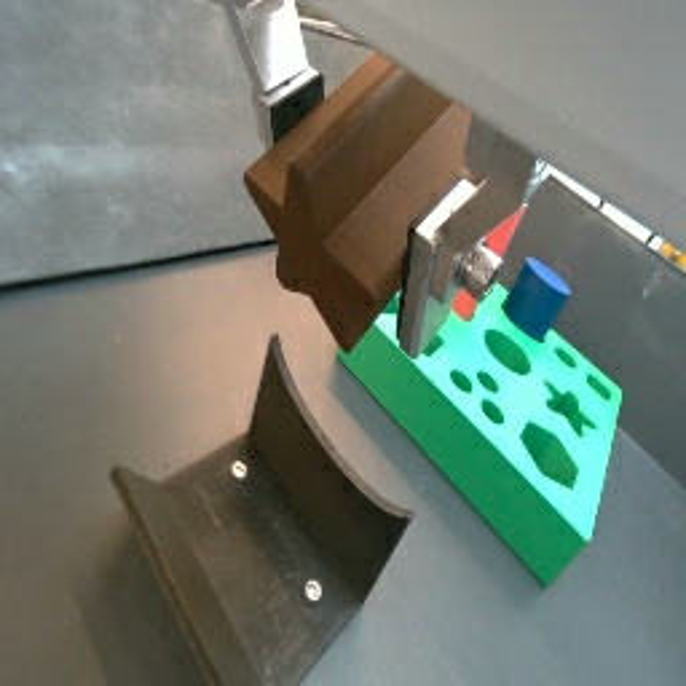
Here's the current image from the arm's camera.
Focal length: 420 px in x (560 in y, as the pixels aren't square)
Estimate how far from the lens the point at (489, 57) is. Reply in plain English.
The camera is 68 mm from the point at (489, 57).

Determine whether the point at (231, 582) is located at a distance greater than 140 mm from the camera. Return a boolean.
true

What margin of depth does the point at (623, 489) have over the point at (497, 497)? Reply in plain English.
It's 107 mm deeper.

